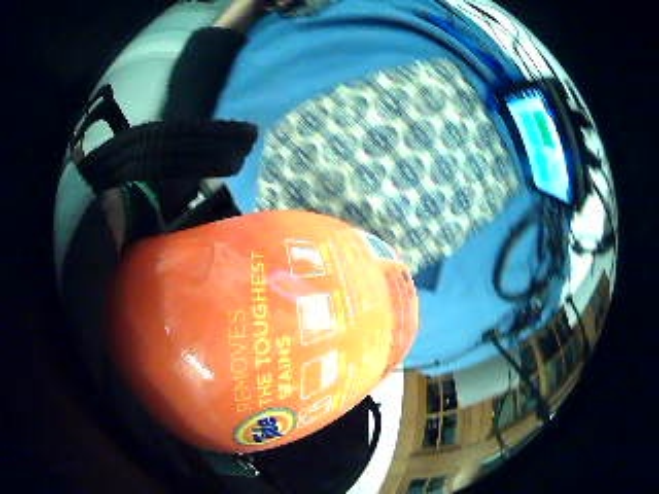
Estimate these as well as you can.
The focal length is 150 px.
> Checking: how far is pixel column 425, row 229 from my camera right now?
138 millimeters
> depth from camera for pixel column 363, row 180
141 millimeters
> how far away is pixel column 347, row 153 from the camera in this shot
138 millimeters
> Which has more distance from the camera: pixel column 412, row 248 or pixel column 394, row 145?
Pixel column 412, row 248
> From this vantage point, how far off is pixel column 460, row 188?
115 millimeters
> Compute the depth of pixel column 445, row 235 in camera coordinates.
134 millimeters
